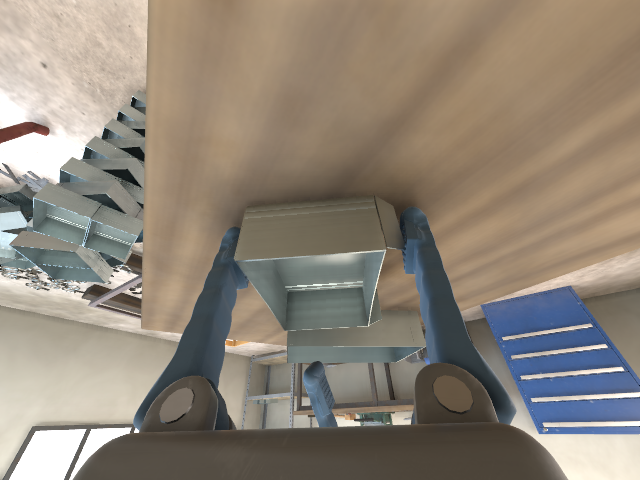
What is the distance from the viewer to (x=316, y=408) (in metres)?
0.213

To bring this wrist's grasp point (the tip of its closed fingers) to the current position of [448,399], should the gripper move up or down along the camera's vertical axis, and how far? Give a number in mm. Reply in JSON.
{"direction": "down", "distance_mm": 43}

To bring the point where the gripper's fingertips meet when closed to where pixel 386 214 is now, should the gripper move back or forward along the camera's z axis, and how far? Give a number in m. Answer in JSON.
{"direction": "back", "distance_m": 0.026}

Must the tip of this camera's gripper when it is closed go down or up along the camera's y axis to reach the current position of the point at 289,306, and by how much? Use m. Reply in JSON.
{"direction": "down", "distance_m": 0.076}

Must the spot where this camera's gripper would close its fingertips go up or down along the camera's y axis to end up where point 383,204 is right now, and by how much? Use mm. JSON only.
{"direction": "up", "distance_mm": 21}

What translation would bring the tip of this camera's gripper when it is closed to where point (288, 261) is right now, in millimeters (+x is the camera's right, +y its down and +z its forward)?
(-32, 23, 43)

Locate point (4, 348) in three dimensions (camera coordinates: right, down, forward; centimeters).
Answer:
(-263.5, 90.6, 196.1)

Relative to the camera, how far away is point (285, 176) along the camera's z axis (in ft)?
0.479

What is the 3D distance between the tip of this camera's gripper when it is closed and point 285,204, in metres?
0.037

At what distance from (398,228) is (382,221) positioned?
0.51 inches

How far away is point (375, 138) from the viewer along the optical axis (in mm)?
128

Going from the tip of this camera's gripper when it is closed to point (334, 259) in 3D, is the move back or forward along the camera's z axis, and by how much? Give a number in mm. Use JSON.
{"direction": "forward", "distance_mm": 42}

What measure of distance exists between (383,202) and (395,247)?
3.7cm

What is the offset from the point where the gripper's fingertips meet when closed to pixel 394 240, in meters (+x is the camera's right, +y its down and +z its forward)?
(0.042, 0.003, -0.038)

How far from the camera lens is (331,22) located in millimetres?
90

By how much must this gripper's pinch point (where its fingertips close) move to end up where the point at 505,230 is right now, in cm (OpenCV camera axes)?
(15.1, -0.5, 1.8)

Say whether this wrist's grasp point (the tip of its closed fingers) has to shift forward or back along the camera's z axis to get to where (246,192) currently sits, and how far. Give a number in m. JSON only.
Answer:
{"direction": "back", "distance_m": 0.021}

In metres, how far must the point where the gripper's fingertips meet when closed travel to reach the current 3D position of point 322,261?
0.049

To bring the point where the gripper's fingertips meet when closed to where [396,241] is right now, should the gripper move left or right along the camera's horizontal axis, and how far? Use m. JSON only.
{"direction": "right", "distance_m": 0.043}
